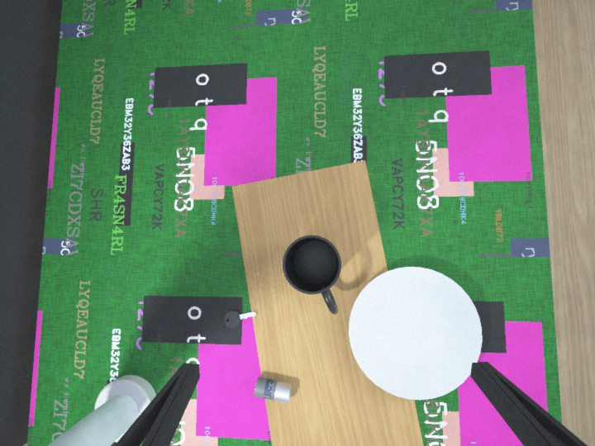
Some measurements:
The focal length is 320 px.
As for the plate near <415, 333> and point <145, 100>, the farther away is point <145, 100>.
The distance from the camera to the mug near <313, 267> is 19.0 inches.
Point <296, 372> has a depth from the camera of 18.7 inches.
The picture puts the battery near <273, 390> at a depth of 17.7 inches.
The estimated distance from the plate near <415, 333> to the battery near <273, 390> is 8.6 inches.
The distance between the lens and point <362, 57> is 20.2 inches.
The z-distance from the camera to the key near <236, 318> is 19.2 inches.
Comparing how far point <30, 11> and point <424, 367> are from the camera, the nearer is point <424, 367>.
